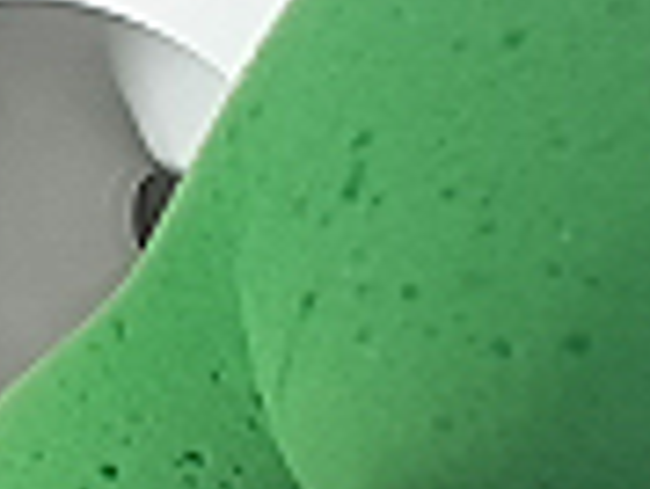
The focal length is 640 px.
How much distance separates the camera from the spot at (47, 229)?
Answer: Roughly 51.1 cm from the viewpoint.
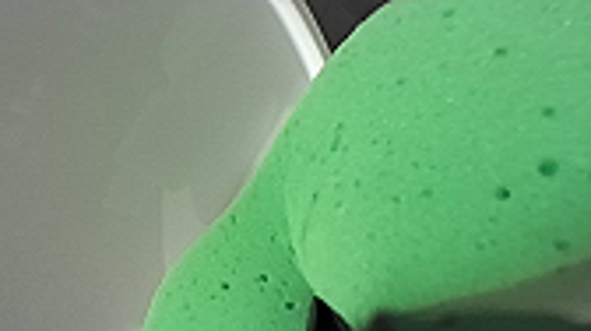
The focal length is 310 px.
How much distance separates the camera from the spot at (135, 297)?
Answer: Roughly 26.2 cm from the viewpoint.
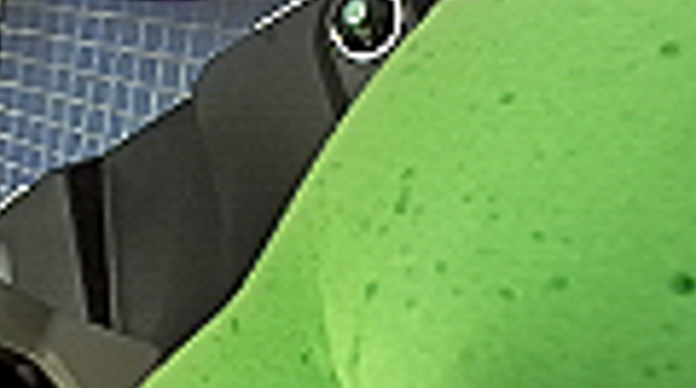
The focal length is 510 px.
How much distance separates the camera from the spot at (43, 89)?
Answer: Roughly 90.3 cm from the viewpoint.
